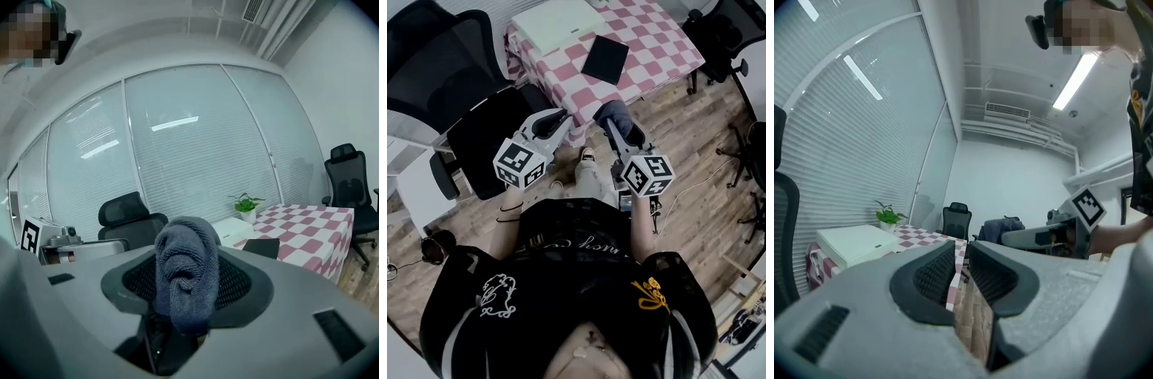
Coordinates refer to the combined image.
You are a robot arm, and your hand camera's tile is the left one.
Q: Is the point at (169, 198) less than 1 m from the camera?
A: yes
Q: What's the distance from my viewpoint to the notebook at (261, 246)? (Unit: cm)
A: 40.2 cm or so.
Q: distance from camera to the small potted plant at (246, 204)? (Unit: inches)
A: Around 27.1 in.
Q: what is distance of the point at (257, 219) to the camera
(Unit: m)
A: Maybe 0.715 m.
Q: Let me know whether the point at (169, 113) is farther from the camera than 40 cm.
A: yes
